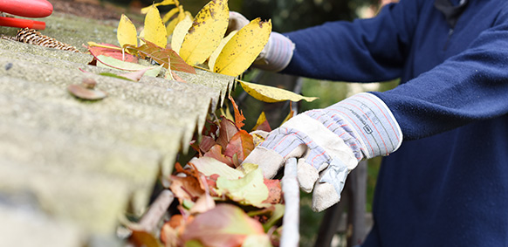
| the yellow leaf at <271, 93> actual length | 134 millimetres |
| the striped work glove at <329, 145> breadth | 139 millimetres |
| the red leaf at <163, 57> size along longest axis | 115 millimetres |
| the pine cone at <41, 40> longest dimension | 112 millimetres |
